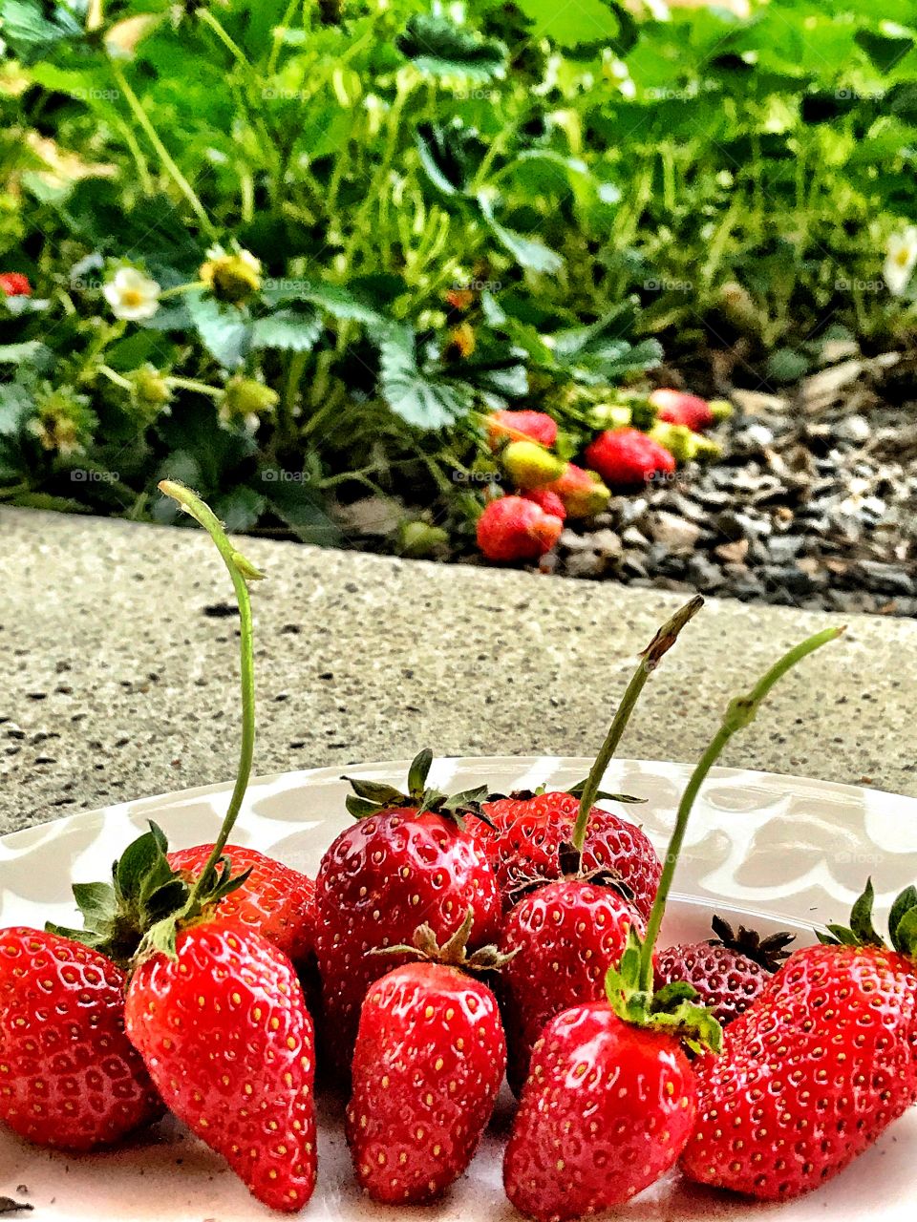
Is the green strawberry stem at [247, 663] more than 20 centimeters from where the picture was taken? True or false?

True.

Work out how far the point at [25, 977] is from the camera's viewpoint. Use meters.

Approximately 0.298 meters.

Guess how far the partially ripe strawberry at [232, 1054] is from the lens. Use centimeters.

Approximately 28.9 centimeters.

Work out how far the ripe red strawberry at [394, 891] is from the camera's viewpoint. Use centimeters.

Approximately 30.5 centimeters.

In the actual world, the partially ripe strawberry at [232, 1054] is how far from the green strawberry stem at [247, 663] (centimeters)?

Approximately 5.1 centimeters.

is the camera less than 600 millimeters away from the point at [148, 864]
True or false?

True.

